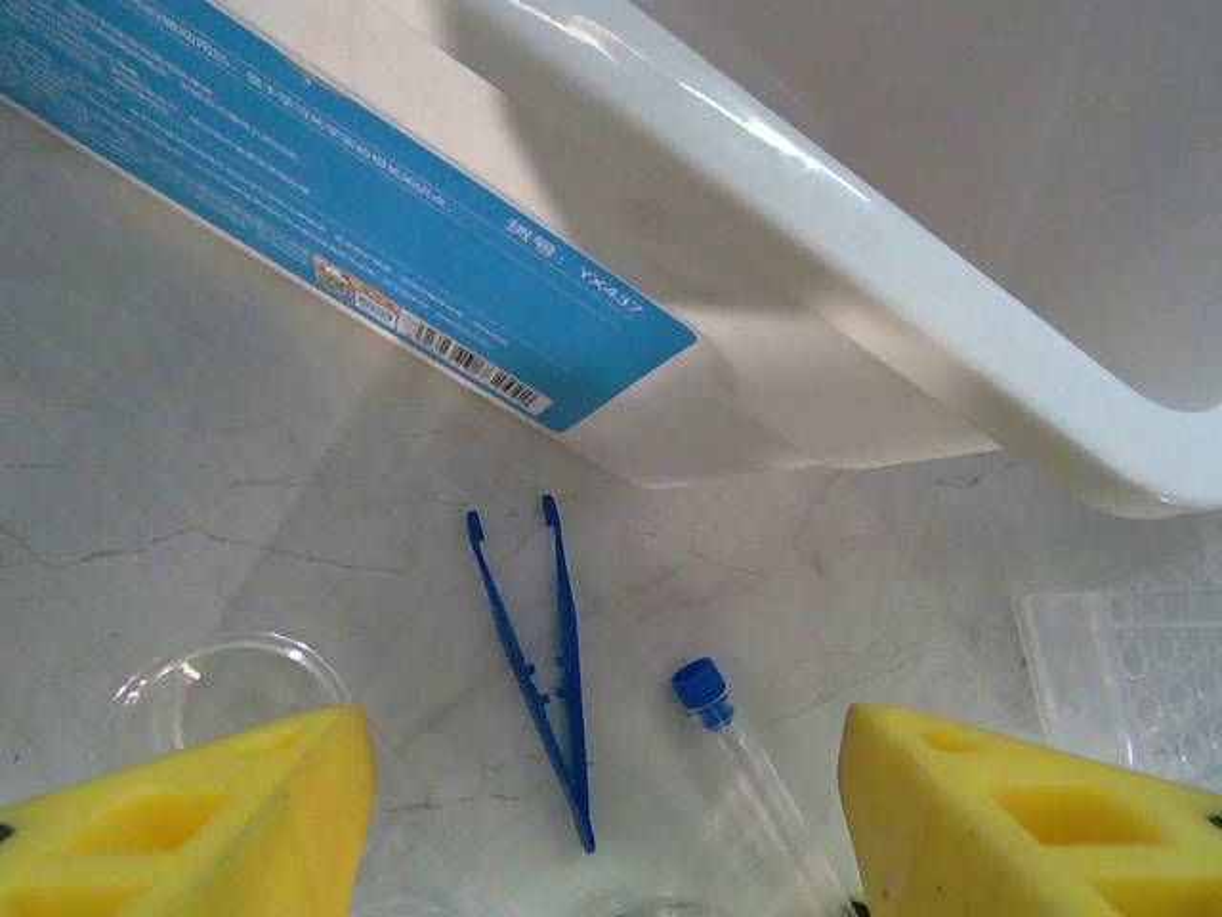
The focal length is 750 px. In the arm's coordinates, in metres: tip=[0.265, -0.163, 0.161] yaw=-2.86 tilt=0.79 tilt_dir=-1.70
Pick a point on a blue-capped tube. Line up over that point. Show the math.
Blue-capped tube: at (736, 765)
Going straight down, the gripper lands at: (424, 693)
Offset right in the image ≈ 0.103 m
Offset up in the image ≈ -0.025 m
Image right, in the arm's axes = (cos(yaw), sin(yaw)) = (cos(-2.86), sin(-2.86)) = (-0.961, -0.278)
Image up, in the arm's axes = (-sin(yaw), cos(yaw)) = (0.278, -0.961)
Move = offset right × image right + offset up × image up = 0.103 × (-0.961, -0.278) + (-0.025) × (0.278, -0.961) = (-0.106, -0.005) m
Goal = tip + move = (0.265, -0.163) + (-0.106, -0.005) = (0.159, -0.168) m
Distance to move = √((-0.106)² + (-0.005)²) = 0.106 m
Lined up before the move (within 0.02 m)? 0.106 ≥ 0.02, so no
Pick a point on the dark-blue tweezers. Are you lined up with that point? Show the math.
Dark-blue tweezers: at (571, 669)
Going straight down, the gripper lands at: (424, 693)
Offset right in the image ≈ 0.044 m
Offset up in the image ≈ 0.007 m
Image right, in the arm's axes = (cos(yaw), sin(yaw)) = (cos(-2.86), sin(-2.86)) = (-0.961, -0.278)
Image up, in the arm's axes = (-sin(yaw), cos(yaw)) = (0.278, -0.961)
Move = offset right × image right + offset up × image up = 0.044 × (-0.961, -0.278) + 0.007 × (0.278, -0.961) = (-0.040, -0.019) m
Goal = tip + move = (0.265, -0.163) + (-0.040, -0.019) = (0.225, -0.182) m
Distance to move = √((-0.040)² + (-0.019)²) = 0.044 m
Lined up (within 0.02 m)? 0.044 ≥ 0.02, so no
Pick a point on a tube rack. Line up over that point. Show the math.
Tube rack: at (1142, 669)
Going straight down, the gripper lands at: (424, 693)
Offset right in the image ≈ 0.297 m
Offset up in the image ≈ 0.002 m
Image right, in the arm's axes = (cos(yaw), sin(yaw)) = (cos(-2.86), sin(-2.86)) = (-0.961, -0.278)
Image up, in the arm's axes = (-sin(yaw), cos(yaw)) = (0.278, -0.961)
Move = offset right × image right + offset up × image up = 0.297 × (-0.961, -0.278) + 0.002 × (0.278, -0.961) = (-0.285, -0.084) m
Goal = tip + move = (0.265, -0.163) + (-0.285, -0.084) = (-0.020, -0.247) m
Distance to move = √((-0.285)² + (-0.084)²) = 0.297 m
Lined up before the move (within 0.02 m)? 0.297 ≥ 0.02, so no
